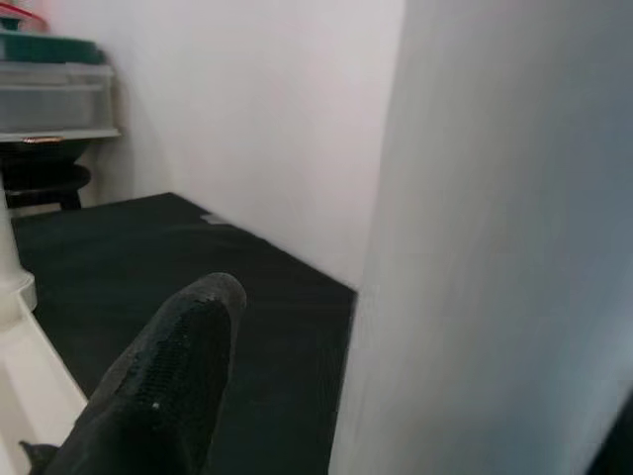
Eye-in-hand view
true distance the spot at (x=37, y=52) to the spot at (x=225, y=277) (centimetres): 102.2
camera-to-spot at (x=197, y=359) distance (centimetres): 7.2
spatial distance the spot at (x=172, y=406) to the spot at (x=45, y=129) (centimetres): 107.5
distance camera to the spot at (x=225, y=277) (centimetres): 10.2
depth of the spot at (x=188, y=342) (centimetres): 7.2
